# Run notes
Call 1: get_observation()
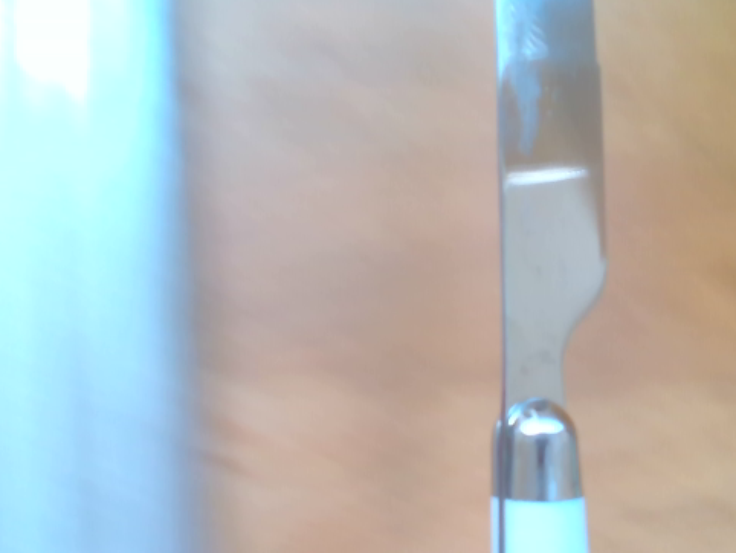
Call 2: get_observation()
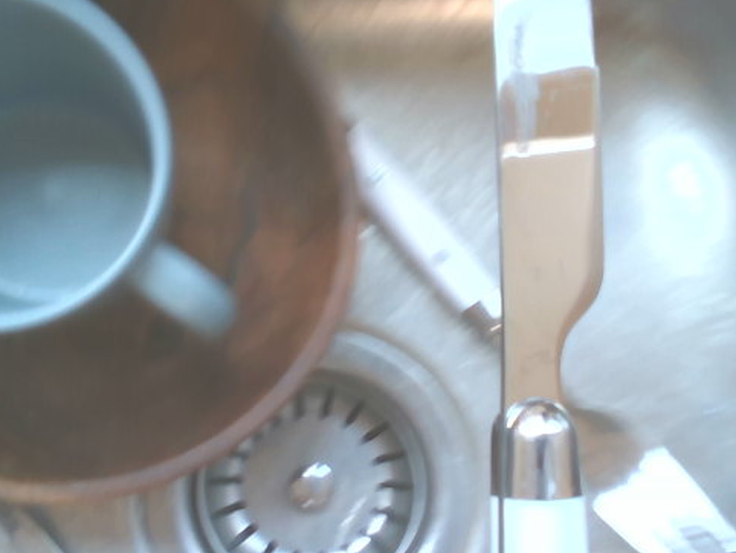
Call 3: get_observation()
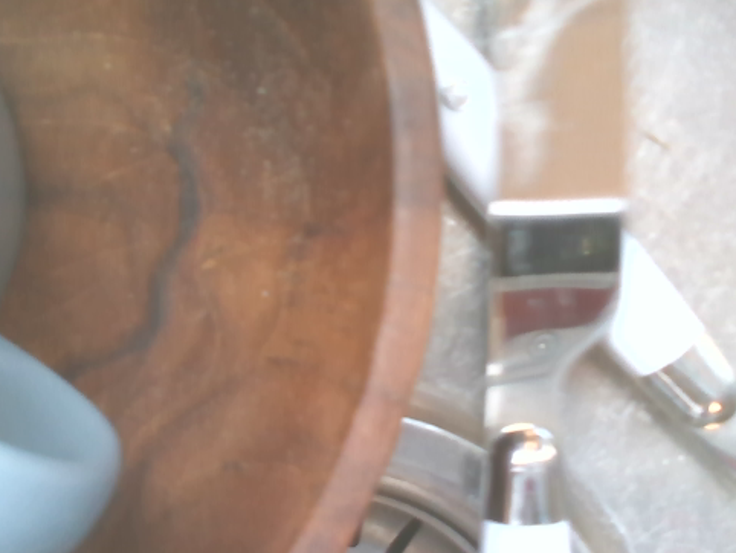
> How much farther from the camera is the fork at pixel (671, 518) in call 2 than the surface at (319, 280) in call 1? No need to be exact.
12cm.
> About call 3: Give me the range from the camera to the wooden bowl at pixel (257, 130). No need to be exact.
~15cm.
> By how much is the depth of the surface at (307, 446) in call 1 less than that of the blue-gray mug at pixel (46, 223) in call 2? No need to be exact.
10cm.
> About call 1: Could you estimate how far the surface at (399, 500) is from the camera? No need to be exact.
~20cm.
